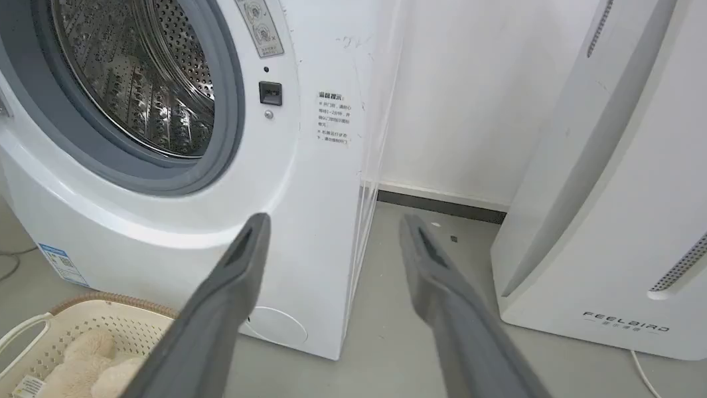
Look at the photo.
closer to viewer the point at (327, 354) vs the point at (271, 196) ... the point at (271, 196)
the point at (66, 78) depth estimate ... 439 mm
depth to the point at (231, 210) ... 423 mm
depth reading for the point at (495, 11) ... 650 mm
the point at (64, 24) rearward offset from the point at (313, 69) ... 145 mm
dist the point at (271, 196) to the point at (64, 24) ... 395 mm
